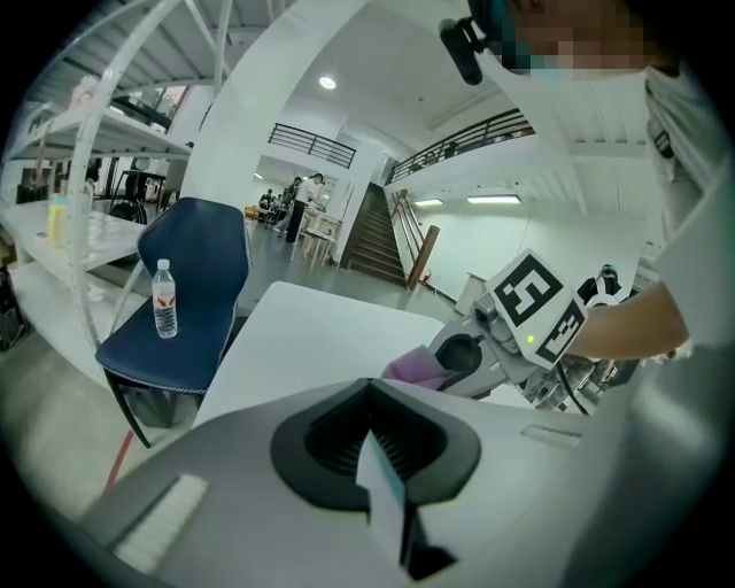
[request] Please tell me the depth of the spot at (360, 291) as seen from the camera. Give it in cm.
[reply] 211.0 centimetres
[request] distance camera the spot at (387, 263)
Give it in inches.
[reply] 133.6 inches
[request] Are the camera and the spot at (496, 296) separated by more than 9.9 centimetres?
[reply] yes
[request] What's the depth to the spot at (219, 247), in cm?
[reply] 47.5 centimetres
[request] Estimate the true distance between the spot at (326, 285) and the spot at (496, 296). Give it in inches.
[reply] 71.6 inches
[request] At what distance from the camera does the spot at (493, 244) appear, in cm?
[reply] 288.5 centimetres
